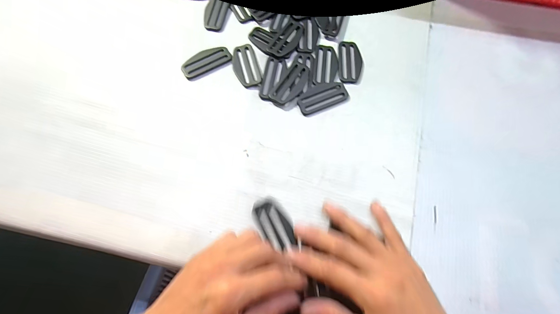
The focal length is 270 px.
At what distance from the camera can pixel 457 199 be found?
0.275 meters

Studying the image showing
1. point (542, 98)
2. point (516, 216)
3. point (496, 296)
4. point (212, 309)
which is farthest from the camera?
point (542, 98)

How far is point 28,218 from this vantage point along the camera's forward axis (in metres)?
0.261

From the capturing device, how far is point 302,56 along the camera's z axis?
1.088 feet

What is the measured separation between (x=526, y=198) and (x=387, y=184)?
0.144 metres

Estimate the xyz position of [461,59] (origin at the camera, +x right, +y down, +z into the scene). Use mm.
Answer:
(226, -122, 340)

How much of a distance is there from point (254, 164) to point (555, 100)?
363 millimetres

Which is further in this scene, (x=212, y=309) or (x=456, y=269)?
(x=456, y=269)

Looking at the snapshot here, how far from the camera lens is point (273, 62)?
1.077 ft

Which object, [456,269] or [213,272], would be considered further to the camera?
[456,269]

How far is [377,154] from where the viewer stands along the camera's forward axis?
293 mm

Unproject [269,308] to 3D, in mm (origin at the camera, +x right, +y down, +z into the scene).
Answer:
(-8, 118, 212)

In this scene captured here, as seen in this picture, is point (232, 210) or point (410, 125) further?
point (410, 125)

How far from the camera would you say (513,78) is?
1.090 feet

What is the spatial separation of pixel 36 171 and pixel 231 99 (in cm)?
21.0

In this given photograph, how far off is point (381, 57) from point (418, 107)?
0.253ft

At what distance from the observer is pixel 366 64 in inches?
13.12

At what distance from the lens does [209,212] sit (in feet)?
0.873

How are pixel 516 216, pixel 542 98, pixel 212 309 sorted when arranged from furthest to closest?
1. pixel 542 98
2. pixel 516 216
3. pixel 212 309

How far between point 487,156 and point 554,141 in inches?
3.29

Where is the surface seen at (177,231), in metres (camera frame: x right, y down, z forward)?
(-0.097, 0.071, 0.259)

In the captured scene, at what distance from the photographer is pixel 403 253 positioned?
0.240m

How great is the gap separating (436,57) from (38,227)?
47.0cm
